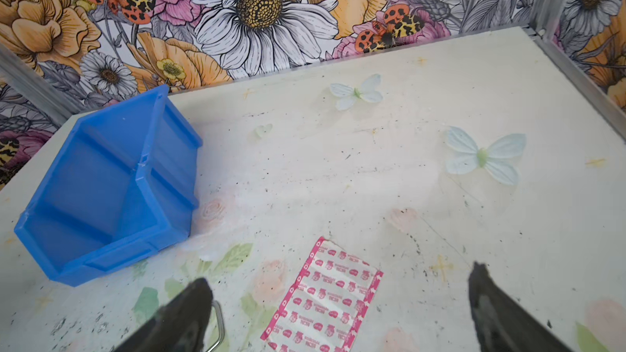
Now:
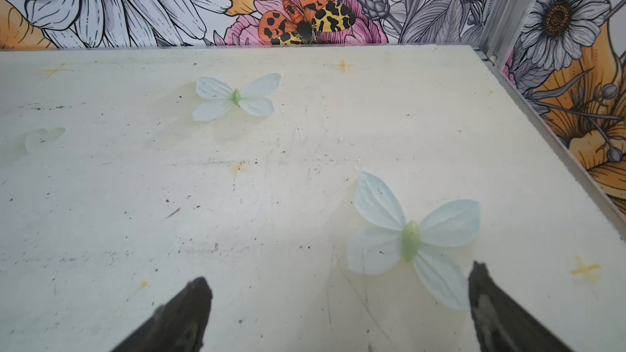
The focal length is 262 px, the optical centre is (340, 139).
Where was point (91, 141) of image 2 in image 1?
[288, 128]
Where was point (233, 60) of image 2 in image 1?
[346, 69]
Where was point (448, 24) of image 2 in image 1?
[500, 11]
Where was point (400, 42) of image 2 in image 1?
[460, 33]
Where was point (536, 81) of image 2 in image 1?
[579, 45]
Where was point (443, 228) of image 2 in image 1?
[502, 149]
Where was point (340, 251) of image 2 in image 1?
[442, 165]
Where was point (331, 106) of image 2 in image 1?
[419, 89]
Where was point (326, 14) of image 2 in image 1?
[403, 24]
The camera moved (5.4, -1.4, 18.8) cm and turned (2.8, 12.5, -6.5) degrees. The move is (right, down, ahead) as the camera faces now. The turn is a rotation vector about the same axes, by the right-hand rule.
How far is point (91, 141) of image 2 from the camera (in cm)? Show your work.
Same point in image 1: (288, 128)
Lens distortion: small
With the camera's turn undone = (288, 128) rotated by (-2.8, -12.5, 6.5) degrees = (226, 131)
Shift in x = 226 - 91 = 135 px
Pixels from centre = 226 - 340 = -114 px
Depth = (focal length · move right - pixels from centre · move ahead) / shift = (262 · 5.4 - (-114) · 18.8) / 135 = (1414.8 - (-2143.2)) / 135 = 3558 / 135 = 26.4 cm
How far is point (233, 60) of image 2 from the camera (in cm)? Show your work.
Same point in image 1: (346, 69)
Lens distortion: small
With the camera's turn undone = (346, 69) rotated by (-2.8, -12.5, 6.5) degrees = (296, 79)
Shift in x = 296 - 233 = 63 px
Pixels from centre = 296 - 340 = -44 px
Depth = (focal length · move right - pixels from centre · move ahead) / shift = (262 · 5.4 - (-44) · 18.8) / 63 = (1414.8 - (-827.2)) / 63 = 2242 / 63 = 35.6 cm
